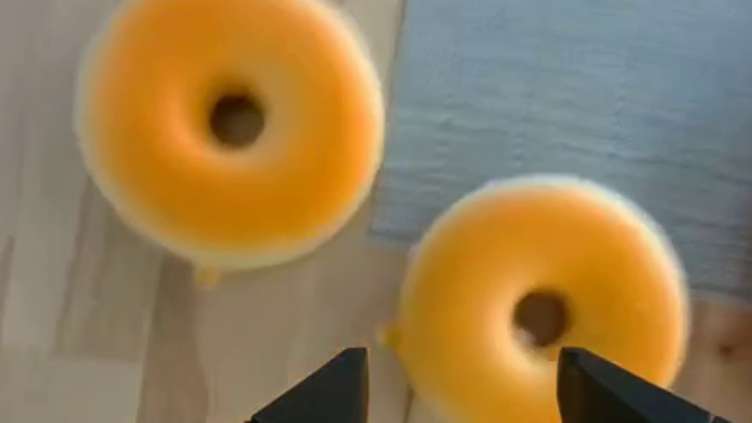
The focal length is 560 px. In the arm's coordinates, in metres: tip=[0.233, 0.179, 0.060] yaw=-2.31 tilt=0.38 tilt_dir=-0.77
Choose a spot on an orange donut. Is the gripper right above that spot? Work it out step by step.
Orange donut: at (209, 43)
Going straight down, the gripper lands at: (464, 364)
Offset right in the picture: about -0.064 m
Offset up in the picture: about 0.080 m
Picture right, in the arm's axes = (cos(yaw), sin(yaw)) = (cos(-2.31), sin(-2.31)) = (-0.674, -0.739)
Picture up, in the arm's axes = (-sin(yaw), cos(yaw)) = (0.739, -0.674)
Move = offset right * picture right + offset up * picture up = -0.064 * (-0.674, -0.739) + 0.080 * (0.739, -0.674) = (0.102, -0.007) m
New position = tip + move = (0.233, 0.179) + (0.102, -0.007) = (0.335, 0.172) m
Distance to move = sqrt(0.102^2 + (-0.007)^2) = 0.102 m
Lined up (within 0.02 m)? 0.102 >= 0.02, so no
